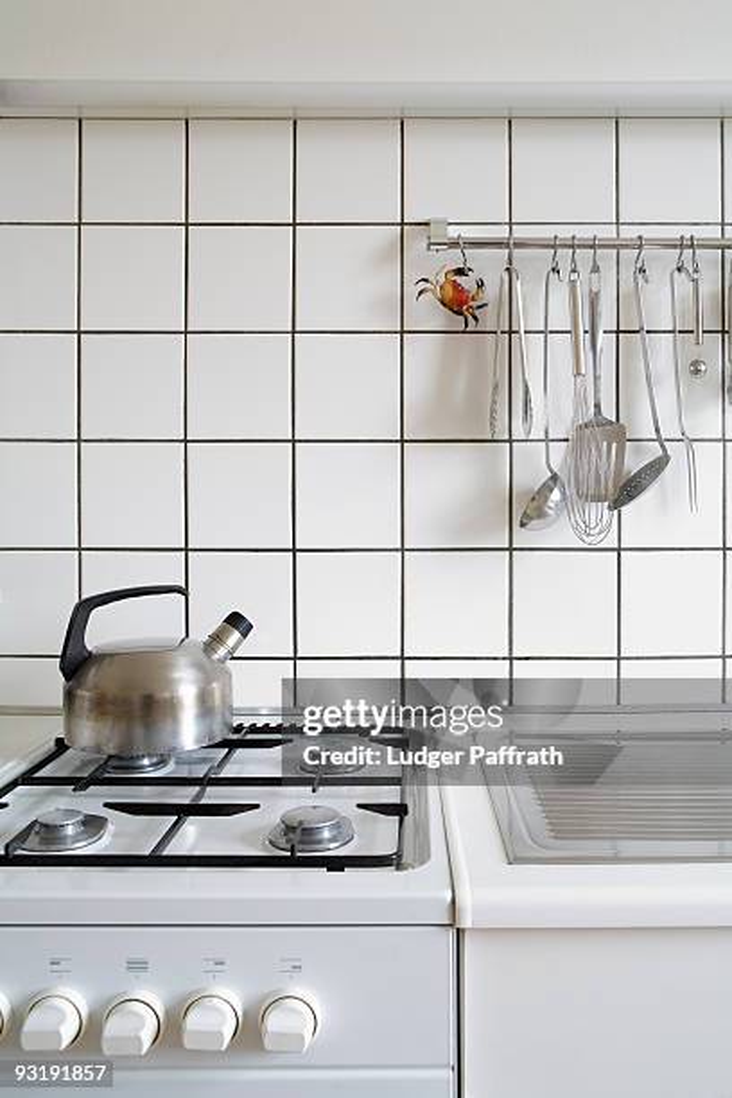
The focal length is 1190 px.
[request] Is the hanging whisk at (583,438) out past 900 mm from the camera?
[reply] Yes.
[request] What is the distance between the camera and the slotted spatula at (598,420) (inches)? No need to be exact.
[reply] 64 in.
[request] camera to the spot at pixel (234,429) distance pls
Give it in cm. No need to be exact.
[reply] 166 cm.
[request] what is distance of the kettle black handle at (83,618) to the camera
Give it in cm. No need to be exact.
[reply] 144 cm.
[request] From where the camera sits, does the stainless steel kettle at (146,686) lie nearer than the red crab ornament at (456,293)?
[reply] Yes.
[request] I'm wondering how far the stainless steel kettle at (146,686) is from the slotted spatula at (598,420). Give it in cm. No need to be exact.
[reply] 71 cm.
